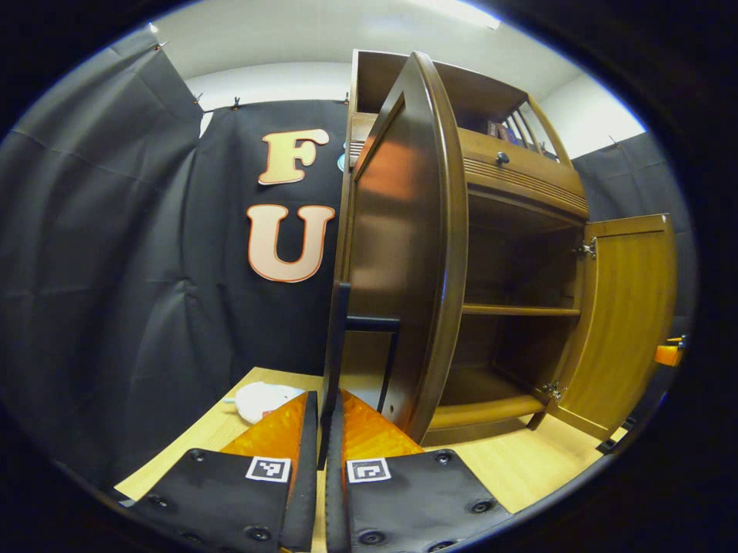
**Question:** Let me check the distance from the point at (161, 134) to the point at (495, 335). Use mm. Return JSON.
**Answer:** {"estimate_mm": 1402}

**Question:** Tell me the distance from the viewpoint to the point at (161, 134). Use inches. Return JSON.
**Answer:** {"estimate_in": 18.8}

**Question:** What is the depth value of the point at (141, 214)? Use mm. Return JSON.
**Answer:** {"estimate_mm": 484}

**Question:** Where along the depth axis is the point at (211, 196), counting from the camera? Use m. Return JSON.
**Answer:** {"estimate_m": 0.749}

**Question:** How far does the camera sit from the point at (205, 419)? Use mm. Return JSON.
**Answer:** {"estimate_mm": 356}

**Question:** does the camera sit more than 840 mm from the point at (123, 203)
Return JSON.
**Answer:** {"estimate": false}

